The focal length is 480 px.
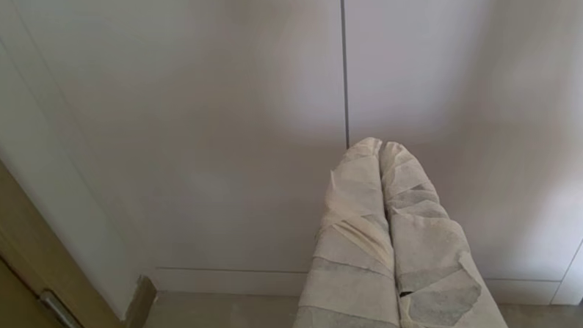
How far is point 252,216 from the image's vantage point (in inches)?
37.82

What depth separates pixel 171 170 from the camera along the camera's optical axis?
35.22 inches

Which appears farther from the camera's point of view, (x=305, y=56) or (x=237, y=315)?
(x=237, y=315)

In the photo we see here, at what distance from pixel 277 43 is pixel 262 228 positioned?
16.88 inches

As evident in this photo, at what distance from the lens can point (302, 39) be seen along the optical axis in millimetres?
671

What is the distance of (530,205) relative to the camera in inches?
32.95

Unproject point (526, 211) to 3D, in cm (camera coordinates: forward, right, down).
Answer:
(84.7, 43.9, 8.9)

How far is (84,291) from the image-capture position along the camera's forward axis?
0.919 metres

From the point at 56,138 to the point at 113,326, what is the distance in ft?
1.398

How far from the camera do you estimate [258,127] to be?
0.793m

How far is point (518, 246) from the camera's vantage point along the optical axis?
3.024 ft

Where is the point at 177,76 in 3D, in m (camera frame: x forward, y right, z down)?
(0.744, -0.169, -0.131)

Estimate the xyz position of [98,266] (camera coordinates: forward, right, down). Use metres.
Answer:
(0.978, -0.380, 0.206)

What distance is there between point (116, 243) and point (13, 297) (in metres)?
0.309

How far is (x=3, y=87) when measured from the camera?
730mm

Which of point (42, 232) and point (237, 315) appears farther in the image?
point (237, 315)

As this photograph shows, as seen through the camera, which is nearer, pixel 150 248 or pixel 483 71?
pixel 483 71

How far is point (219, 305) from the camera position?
1.163 metres

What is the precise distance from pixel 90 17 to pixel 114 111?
0.542ft

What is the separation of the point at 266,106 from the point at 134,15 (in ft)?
0.732

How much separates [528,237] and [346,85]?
1.637 feet
